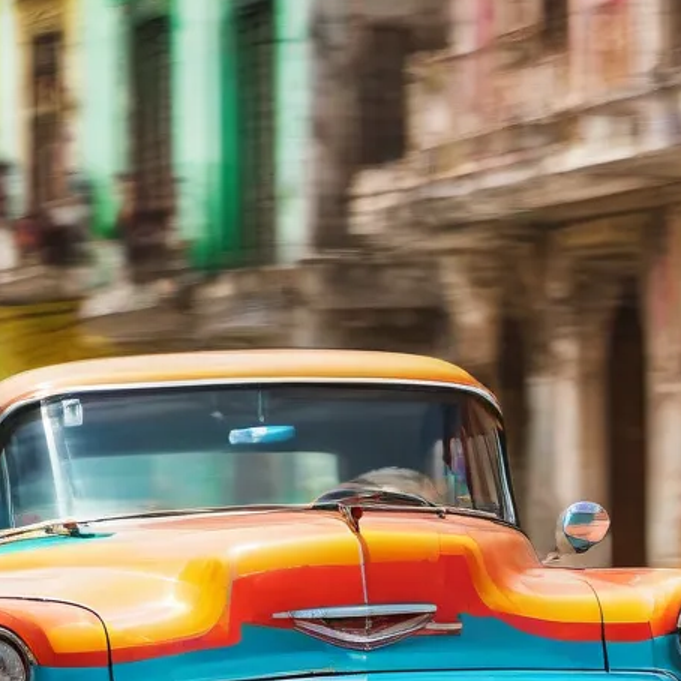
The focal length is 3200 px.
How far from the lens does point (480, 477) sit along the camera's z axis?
28.9 feet

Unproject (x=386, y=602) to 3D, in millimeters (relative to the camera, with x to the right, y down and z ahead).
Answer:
(103, 590, 7226)

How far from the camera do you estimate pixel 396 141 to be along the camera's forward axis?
2832 cm

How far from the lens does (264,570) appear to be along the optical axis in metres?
7.19

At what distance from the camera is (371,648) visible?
7194mm

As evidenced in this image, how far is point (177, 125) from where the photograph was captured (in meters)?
30.6

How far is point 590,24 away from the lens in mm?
23493

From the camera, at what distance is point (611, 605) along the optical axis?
24.6 feet

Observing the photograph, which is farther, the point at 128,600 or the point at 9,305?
the point at 9,305

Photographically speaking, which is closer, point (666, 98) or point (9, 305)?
point (666, 98)

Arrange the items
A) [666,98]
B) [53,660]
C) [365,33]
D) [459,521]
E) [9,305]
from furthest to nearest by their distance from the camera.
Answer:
[9,305]
[365,33]
[666,98]
[459,521]
[53,660]

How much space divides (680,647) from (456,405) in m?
1.56

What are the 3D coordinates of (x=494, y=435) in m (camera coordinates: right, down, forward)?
(0.43, 0.27, 8.93)

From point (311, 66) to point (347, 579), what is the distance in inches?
828

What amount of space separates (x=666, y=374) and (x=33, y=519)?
15327mm

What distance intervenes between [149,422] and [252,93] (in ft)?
69.8

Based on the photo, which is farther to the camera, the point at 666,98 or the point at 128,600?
the point at 666,98

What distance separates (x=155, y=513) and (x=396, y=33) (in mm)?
20398

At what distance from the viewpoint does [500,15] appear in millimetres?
25778

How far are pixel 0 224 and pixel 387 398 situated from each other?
80.7 ft

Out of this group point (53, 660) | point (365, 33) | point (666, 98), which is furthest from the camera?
point (365, 33)

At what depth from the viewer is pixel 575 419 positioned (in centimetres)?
2480

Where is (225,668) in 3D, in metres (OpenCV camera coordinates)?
(-0.25, 0.73, 7.10)
